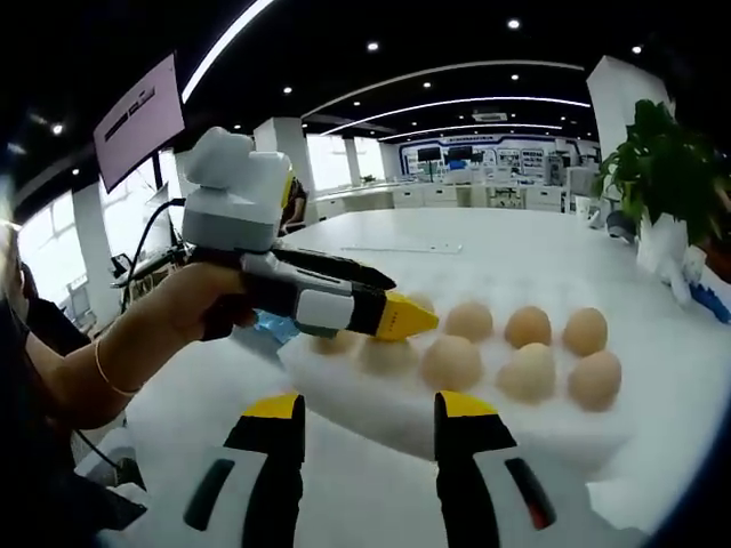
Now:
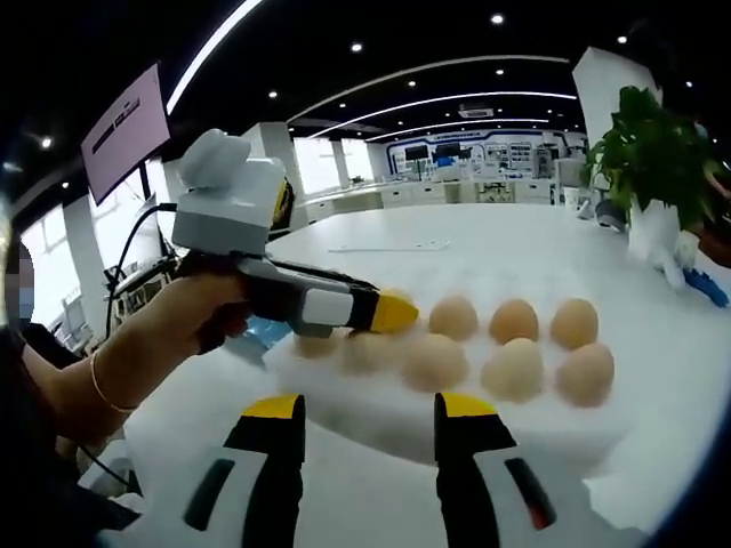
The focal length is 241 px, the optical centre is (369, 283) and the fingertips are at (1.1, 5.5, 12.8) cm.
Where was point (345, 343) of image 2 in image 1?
[362, 341]
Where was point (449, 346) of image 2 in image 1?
[465, 349]
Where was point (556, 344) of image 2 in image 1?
[568, 350]
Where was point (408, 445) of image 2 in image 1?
[417, 443]
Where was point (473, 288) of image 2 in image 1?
[488, 293]
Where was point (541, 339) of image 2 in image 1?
[554, 345]
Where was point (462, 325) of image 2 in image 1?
[478, 329]
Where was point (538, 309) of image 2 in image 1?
[551, 317]
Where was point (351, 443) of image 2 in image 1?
[361, 439]
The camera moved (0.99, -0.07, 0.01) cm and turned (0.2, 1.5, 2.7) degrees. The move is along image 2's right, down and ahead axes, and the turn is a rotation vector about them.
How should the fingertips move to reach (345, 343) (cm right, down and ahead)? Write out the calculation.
In image 1: (362, 341)
Lens distortion: too large to triangulate
Depth ≈ 18.4 cm
Right of the camera = (x − centre x) × depth / focal length = (345 − 369) × 18.4 / 241 = -1.8 cm
Down from the camera = (y − centre y) × depth / focal length = (343 − 283) × 18.4 / 241 = 4.6 cm
Offset = (right, down, depth) − fingertips = (-1.8, 4.6, 18.4) − (1.1, 5.5, 12.8) = (-2.9, -0.9, 5.6) cm
Between the fingers? no
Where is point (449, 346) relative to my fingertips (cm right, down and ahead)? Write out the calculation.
In image 1: (465, 349)
Lens distortion: too large to triangulate
Depth ≈ 14.6 cm
Right of the camera ≈ 5.2 cm
Down from the camera ≈ 4.1 cm
Offset = (right, down, depth) − fingertips = (5.2, 4.1, 14.6) − (1.1, 5.5, 12.8) = (4.1, -1.4, 1.8) cm
Between the fingers? no
